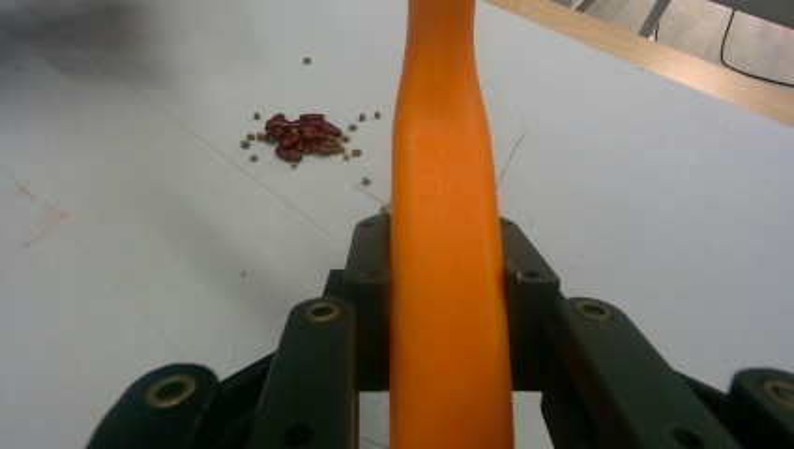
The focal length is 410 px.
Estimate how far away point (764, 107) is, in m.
0.364
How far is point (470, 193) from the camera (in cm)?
9.0
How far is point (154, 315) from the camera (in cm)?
19.4
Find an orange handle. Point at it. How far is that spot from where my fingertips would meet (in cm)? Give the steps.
Where the fingertips would meet: at (428, 247), depth: about 11.2 cm
Orange handle: at (450, 345), depth: about 7.5 cm
Forward = object depth - fingertip depth = 7.5 - 11.2 = -3.7 cm
Right of the fingertips: about 0.1 cm
Down from the fingertips: about 1.6 cm
Total distance = sqrt(forward^2 + right^2 + down^2) = sqrt((-3.7)^2 + 0.1^2 + 1.6^2) = 4.0 cm
